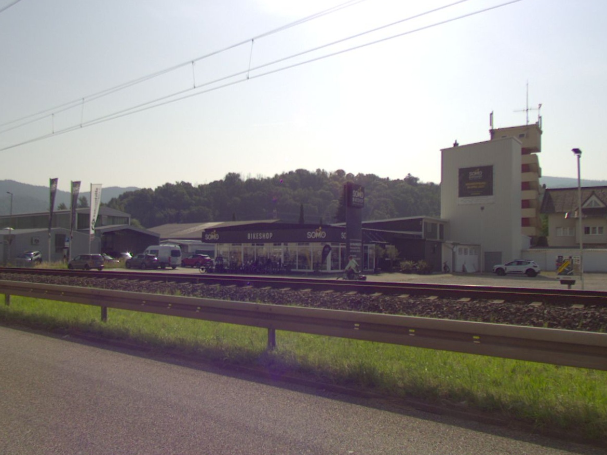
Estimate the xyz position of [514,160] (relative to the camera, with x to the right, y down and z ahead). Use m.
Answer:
(23.31, -7.22, 60.27)

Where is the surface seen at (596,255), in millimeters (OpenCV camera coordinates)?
(30861, 2907, 58042)

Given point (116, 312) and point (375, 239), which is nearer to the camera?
point (116, 312)

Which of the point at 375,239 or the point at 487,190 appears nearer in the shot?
the point at 375,239

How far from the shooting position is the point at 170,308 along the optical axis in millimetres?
7718

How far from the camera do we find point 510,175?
59.4 metres

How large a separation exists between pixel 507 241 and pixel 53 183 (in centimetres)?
4858

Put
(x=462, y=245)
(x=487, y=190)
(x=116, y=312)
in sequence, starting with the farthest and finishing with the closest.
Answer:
(x=487, y=190) → (x=462, y=245) → (x=116, y=312)

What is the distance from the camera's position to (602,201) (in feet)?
246

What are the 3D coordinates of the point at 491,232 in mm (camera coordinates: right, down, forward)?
(20848, 610, 60197)

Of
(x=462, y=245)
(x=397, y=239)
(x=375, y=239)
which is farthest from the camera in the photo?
(x=462, y=245)

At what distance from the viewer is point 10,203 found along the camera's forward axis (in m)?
53.5

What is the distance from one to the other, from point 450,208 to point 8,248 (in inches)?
2158

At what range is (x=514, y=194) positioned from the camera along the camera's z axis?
59.7m

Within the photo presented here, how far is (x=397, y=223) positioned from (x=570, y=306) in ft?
164

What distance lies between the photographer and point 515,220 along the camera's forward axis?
59.8 meters

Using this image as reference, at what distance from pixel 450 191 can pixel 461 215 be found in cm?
308

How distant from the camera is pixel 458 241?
6219 cm

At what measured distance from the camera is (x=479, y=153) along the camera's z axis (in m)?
61.4

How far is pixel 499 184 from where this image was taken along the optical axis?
60.0 metres

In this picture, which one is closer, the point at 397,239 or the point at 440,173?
the point at 397,239

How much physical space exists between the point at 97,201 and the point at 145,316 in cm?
4804

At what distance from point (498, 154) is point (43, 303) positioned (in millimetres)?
56287
